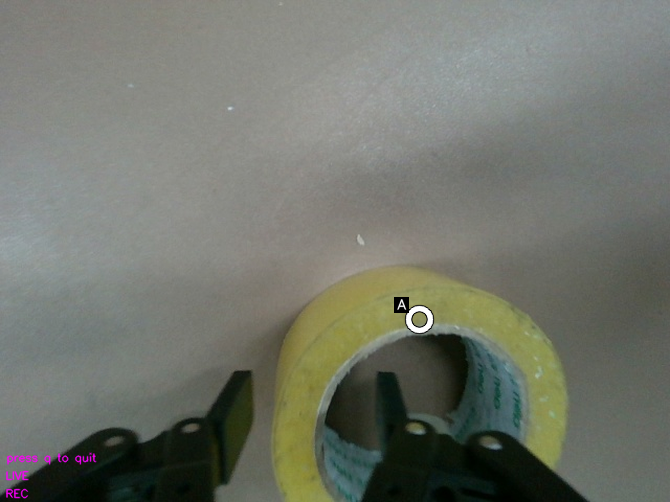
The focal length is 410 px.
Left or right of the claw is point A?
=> right
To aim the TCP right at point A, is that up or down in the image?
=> up
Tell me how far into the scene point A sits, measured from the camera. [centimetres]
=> 14.1
